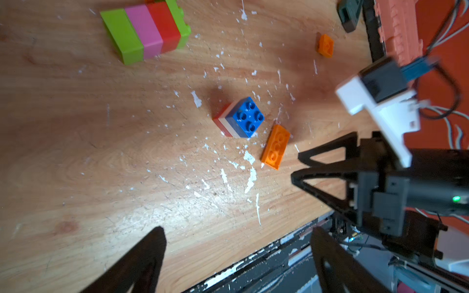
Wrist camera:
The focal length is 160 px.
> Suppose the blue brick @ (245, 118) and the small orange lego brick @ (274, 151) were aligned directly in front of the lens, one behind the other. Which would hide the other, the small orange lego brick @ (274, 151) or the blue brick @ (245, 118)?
the blue brick
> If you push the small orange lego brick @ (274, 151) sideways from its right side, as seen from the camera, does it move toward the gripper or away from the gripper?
toward the gripper
